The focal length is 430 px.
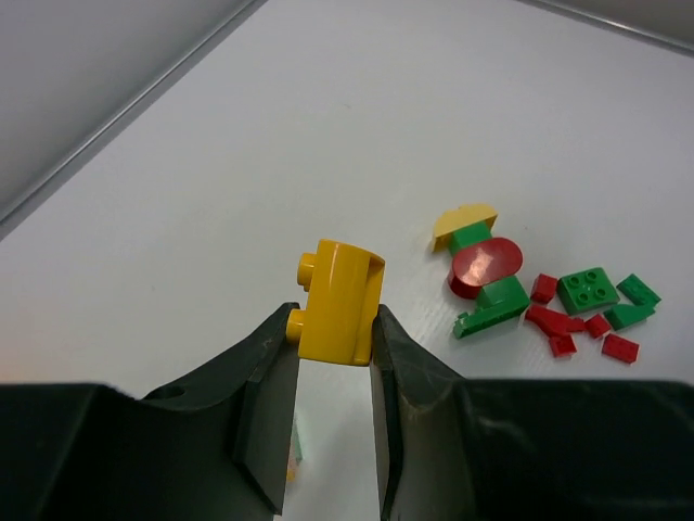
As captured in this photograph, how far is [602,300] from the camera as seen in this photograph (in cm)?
35.5

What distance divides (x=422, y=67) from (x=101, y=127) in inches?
15.97

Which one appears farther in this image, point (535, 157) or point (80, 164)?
point (80, 164)

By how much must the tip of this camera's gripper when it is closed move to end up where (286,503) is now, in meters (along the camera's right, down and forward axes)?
(-0.043, 0.165, 0.173)

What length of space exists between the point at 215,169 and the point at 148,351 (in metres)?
0.204

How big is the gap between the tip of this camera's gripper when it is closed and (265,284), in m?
0.264

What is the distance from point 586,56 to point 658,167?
0.563 ft

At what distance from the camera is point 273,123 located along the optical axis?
49.0 cm

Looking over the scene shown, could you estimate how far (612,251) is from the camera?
1.291ft

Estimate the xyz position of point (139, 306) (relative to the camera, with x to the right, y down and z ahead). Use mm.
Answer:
(-201, 38, 402)

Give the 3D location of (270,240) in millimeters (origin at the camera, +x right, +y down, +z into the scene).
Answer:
(-79, -26, 423)

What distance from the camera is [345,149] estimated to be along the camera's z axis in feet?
1.530

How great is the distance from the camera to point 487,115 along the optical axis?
18.68 inches

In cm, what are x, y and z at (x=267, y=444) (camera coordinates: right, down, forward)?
(-1.8, 3.8, 9.0)

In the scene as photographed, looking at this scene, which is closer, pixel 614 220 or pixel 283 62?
pixel 614 220

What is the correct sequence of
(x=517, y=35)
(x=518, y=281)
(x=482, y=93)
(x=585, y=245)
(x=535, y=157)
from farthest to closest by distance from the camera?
(x=517, y=35)
(x=482, y=93)
(x=535, y=157)
(x=585, y=245)
(x=518, y=281)

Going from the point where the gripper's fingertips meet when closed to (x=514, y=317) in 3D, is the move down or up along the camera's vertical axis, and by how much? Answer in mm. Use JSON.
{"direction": "down", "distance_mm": 29}

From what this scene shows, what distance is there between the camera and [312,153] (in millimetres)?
467

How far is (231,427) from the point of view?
2.55 inches

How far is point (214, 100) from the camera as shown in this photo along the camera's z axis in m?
0.513

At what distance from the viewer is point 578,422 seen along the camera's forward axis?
32 millimetres

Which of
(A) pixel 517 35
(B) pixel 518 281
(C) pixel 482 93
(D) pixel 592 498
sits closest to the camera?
(D) pixel 592 498

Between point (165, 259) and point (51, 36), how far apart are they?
28.5cm

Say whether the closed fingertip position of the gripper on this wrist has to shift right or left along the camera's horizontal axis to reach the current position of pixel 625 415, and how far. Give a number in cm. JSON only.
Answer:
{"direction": "right", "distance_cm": 2.7}

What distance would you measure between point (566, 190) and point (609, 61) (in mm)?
204

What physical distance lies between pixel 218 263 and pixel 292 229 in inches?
3.13

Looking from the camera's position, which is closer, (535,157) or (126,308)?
(126,308)
